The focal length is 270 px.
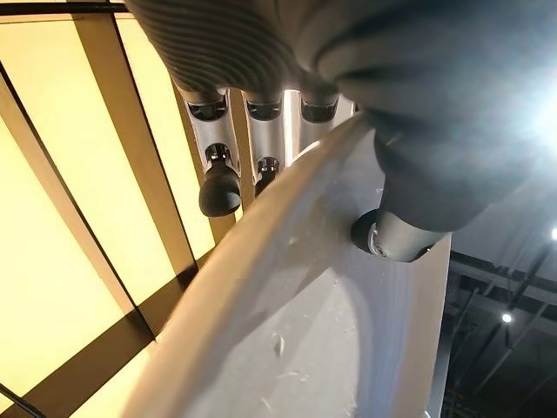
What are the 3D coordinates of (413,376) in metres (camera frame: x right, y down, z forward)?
(0.116, 0.136, 0.244)

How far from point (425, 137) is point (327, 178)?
0.105 feet

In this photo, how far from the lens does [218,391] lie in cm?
7.5

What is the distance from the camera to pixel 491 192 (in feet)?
0.219

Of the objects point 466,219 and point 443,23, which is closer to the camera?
point 443,23

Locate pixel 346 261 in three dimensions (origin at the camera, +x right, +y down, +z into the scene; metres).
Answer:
(0.026, 0.015, 0.111)

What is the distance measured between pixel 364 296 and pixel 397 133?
89mm

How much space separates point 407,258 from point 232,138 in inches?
3.91

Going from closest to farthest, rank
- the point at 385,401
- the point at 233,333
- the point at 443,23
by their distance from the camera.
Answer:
the point at 443,23
the point at 233,333
the point at 385,401

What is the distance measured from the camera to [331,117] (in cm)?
12.7

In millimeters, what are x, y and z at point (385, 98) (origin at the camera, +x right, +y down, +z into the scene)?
(22, -27, 57)

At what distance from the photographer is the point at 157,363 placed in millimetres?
63

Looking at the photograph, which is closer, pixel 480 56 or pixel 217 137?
pixel 480 56

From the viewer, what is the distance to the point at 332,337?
118 mm

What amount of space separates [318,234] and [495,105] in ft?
0.178

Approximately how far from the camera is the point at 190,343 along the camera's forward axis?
0.063 meters

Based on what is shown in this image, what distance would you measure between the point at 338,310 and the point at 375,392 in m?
0.099

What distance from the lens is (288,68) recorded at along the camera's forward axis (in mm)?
82

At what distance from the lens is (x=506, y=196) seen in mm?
69

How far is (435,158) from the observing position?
2.47 inches

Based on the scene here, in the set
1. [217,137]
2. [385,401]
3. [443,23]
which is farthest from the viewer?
[385,401]

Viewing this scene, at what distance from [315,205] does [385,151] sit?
2.5 centimetres

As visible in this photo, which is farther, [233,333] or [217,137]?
[217,137]
